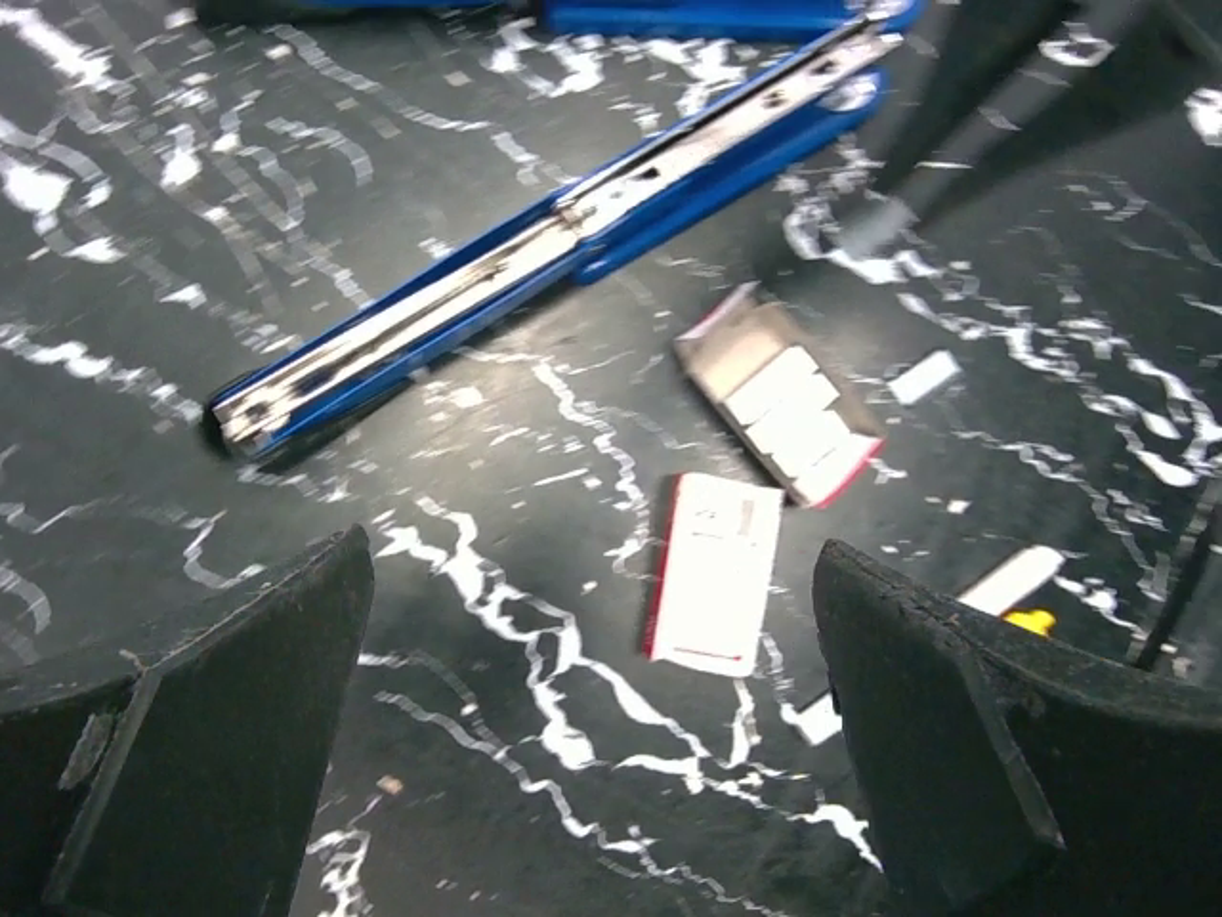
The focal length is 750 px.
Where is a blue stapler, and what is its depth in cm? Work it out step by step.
Location: (783, 115)
Opposite edges: (536, 205), (582, 284)
Apparent size = √((582 − 536)² + (284 − 205)²) = 91 px
Actual size ≈ 3.4 cm
Distance = focal length × actual size / apparent size = 750 × 3.4 / 91 = 28.0 cm
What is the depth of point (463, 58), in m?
0.28
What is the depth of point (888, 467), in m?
0.29
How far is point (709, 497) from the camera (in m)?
0.27
